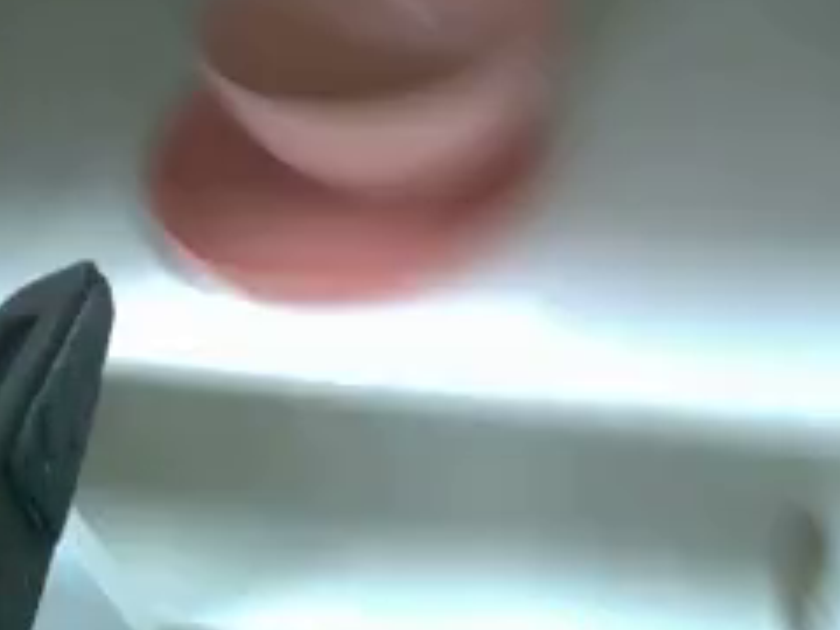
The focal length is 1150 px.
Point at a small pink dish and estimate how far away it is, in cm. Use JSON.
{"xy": [383, 19], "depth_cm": 49.9}
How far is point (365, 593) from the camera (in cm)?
67.6
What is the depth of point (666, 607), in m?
0.652
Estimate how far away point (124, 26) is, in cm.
54.9
